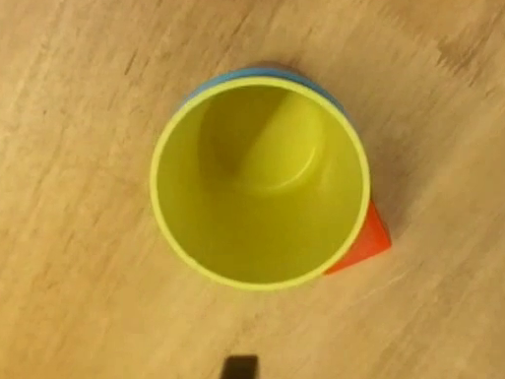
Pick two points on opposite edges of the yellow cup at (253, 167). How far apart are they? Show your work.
True size ≈ 8.2 cm
Opposite edges: (223, 76), (293, 286)
Size in pixels = √((293 - 223)² + (286 - 76)²) = 221 px
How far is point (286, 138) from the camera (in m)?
0.352
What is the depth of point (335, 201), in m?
0.312
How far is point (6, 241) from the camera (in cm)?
37.4
